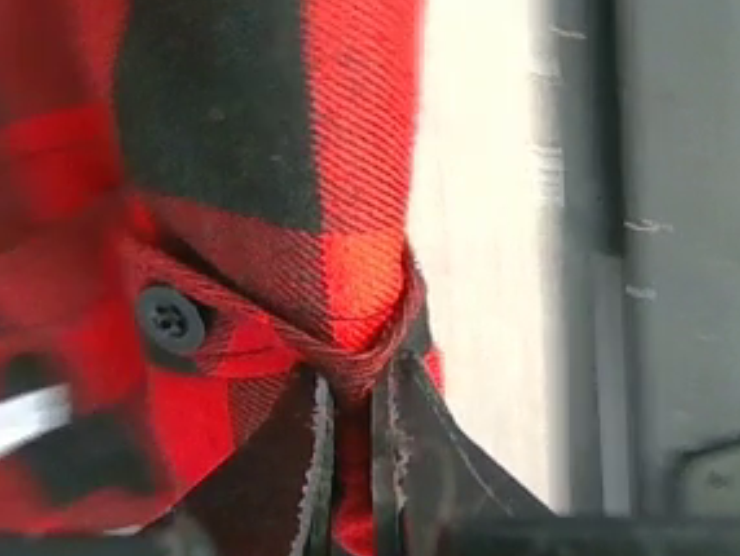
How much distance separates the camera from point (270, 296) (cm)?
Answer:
It's roughly 14.3 centimeters from the lens.
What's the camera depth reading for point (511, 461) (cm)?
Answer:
34.0 centimeters, roughly.
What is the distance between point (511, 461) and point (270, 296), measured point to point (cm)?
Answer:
The distance is about 21.4 centimeters.
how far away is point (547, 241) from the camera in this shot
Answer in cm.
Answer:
Roughly 32.4 centimeters.
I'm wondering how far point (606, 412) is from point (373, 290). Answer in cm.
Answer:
I'd say 23.3 centimeters.
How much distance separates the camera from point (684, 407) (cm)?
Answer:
Somewhere near 35.6 centimeters.
